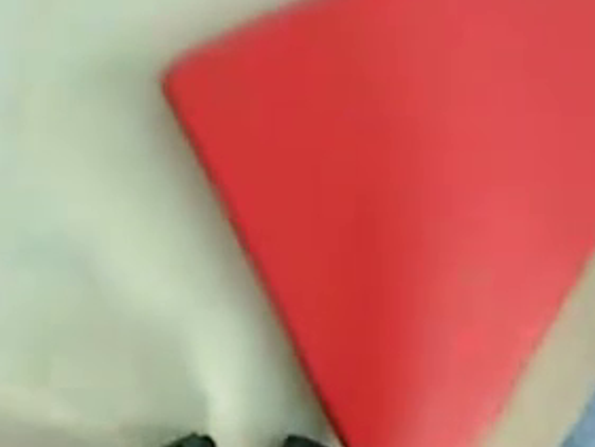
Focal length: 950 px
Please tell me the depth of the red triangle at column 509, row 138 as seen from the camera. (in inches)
About 3.9 inches.
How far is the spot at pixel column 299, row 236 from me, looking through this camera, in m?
About 0.103 metres.
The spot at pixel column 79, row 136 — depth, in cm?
About 10.6 centimetres.
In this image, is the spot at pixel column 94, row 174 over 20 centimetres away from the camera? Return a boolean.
False
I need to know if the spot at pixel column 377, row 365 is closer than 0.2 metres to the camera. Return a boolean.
True
